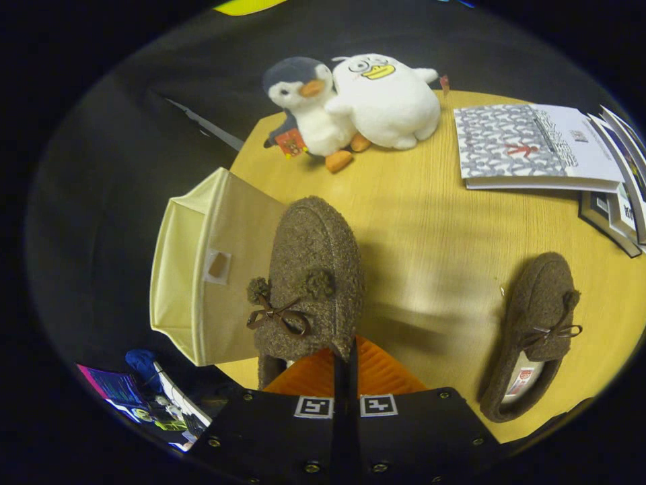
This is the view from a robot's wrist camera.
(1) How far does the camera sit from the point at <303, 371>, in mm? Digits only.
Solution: 91
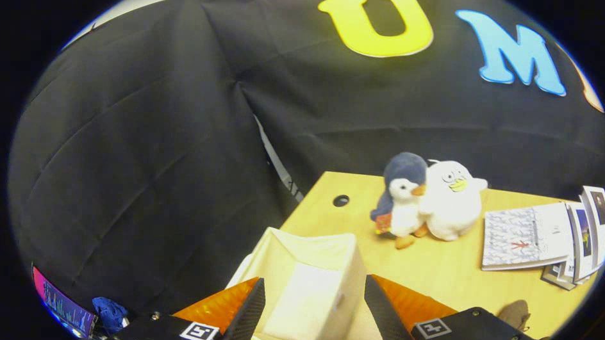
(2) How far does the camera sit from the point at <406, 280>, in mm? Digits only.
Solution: 338
